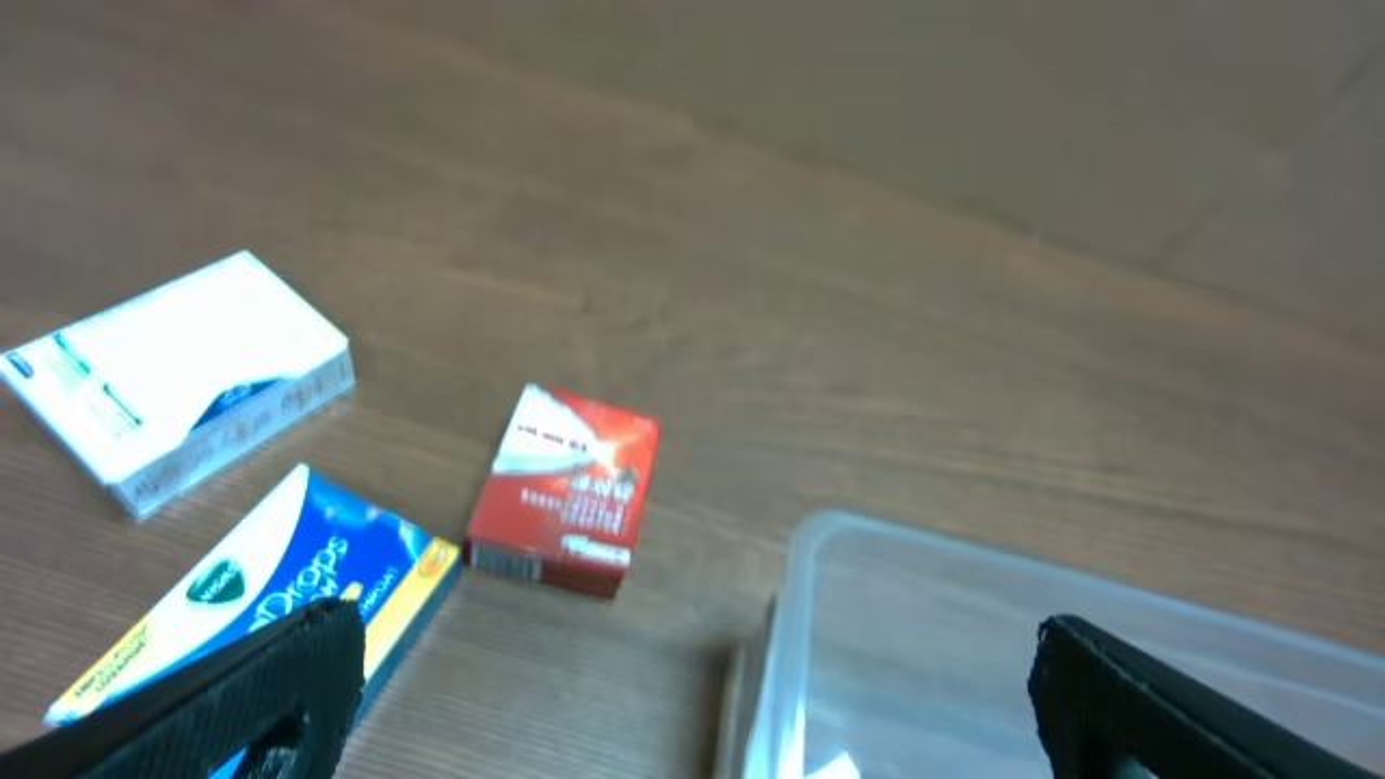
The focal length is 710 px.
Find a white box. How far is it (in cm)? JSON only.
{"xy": [165, 381], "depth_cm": 29.6}
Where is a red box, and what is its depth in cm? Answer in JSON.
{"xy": [559, 507], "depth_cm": 31.6}
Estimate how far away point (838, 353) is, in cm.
46.5
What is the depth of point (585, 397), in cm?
39.2
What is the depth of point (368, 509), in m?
0.296
